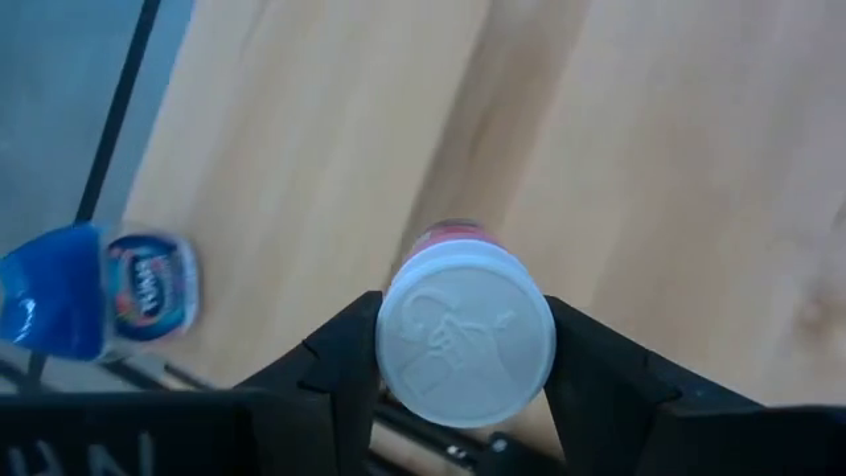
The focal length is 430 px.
Does reaching the blue bottle at (98, 287) mean moving the hand left or right? Tell me briefly.
My answer: left.
Along the direction of approach, how far does the blue bottle at (98, 287) lie ahead of the tips? Tell me briefly.
91 mm from the fingertips.
